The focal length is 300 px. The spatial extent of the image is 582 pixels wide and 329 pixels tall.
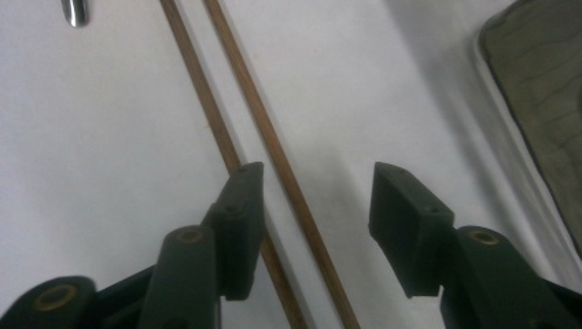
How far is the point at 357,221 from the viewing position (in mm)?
128

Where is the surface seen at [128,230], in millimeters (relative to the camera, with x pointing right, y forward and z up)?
(-68, 126, -28)

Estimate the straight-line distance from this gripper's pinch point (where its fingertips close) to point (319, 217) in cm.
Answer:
2.1

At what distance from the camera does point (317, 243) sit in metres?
0.13

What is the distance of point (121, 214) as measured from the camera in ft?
0.41

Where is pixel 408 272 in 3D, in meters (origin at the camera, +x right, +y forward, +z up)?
(0.030, 0.075, -0.027)

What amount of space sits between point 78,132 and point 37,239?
48mm

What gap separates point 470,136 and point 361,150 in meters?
0.05

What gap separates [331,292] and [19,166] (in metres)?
0.14

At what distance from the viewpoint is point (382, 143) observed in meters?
0.13

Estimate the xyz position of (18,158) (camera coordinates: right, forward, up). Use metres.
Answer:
(-0.113, 0.123, 0.003)

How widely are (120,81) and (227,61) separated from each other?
0.04 metres

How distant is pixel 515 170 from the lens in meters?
0.13

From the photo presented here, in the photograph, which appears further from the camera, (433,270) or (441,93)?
(441,93)

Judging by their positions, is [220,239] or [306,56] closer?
[220,239]

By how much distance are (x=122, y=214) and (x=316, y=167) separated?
0.276 ft

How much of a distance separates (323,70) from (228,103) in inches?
1.67

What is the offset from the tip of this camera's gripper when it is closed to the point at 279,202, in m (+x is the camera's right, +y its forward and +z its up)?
(-0.013, 0.015, -0.007)

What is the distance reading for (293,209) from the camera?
12.7 centimetres

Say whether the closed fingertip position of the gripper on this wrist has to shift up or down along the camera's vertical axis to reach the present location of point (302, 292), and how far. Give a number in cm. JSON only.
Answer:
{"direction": "down", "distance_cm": 4.7}

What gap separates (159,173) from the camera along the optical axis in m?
0.12

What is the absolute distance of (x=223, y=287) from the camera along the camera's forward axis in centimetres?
7.2

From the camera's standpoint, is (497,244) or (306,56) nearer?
(497,244)

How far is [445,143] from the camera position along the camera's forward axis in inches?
5.06

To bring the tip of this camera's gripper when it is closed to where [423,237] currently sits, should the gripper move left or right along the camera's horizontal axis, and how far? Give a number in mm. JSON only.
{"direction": "right", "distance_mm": 22}
